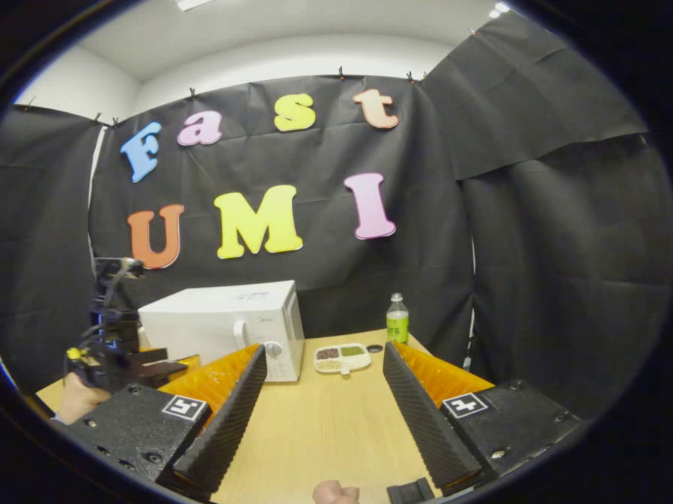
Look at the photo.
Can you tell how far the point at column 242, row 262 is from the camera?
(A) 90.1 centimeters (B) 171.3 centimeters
A
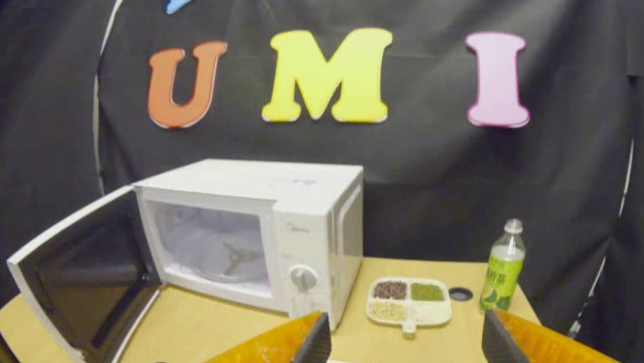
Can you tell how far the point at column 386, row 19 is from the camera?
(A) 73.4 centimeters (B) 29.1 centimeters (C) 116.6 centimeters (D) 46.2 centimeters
A
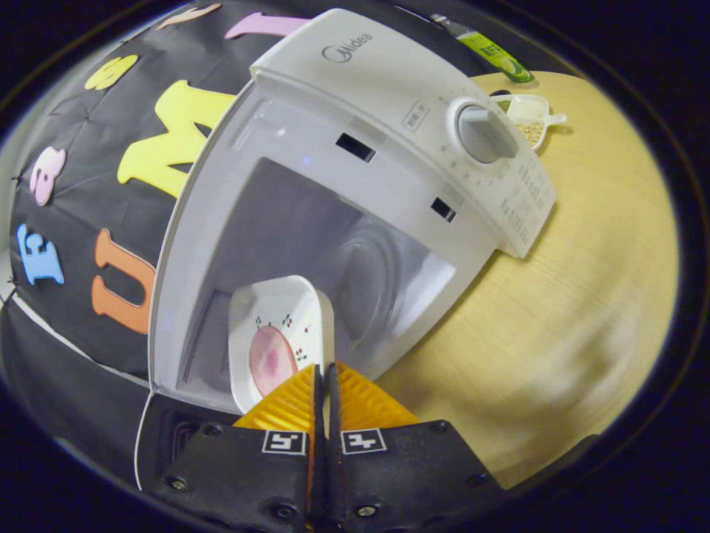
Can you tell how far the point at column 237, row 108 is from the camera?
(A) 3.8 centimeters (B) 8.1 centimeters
B
